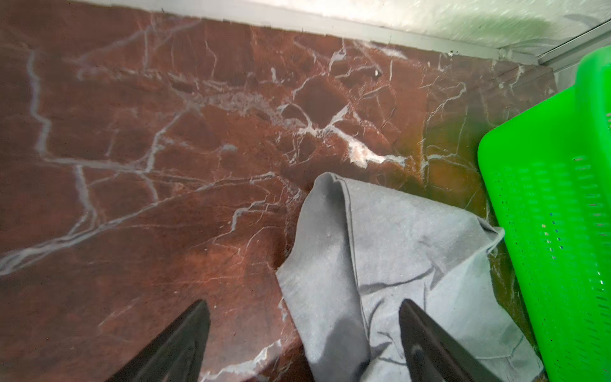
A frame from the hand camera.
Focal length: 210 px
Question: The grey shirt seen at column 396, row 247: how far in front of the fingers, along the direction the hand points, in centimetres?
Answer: Approximately 5.5 cm.

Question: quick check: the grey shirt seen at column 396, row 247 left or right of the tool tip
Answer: Right.

